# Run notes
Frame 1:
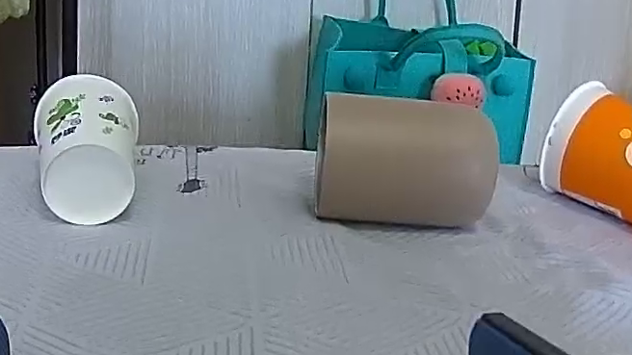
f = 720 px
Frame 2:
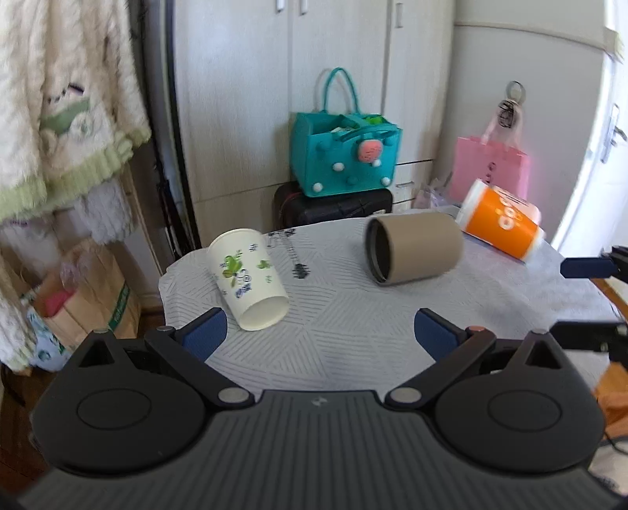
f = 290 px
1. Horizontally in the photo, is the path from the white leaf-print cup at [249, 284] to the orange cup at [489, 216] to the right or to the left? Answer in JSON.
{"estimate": "right"}
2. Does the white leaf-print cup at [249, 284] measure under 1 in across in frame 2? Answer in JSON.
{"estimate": false}
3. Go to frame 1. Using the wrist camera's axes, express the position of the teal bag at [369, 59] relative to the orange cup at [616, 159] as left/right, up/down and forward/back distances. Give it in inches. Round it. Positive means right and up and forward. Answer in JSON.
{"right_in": -3, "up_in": 5, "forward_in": 18}
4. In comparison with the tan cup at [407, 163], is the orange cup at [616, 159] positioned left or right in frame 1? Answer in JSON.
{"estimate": "right"}
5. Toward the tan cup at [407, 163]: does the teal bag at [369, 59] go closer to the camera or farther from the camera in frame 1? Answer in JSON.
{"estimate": "closer"}
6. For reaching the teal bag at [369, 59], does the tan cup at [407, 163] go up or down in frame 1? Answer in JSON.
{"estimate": "up"}
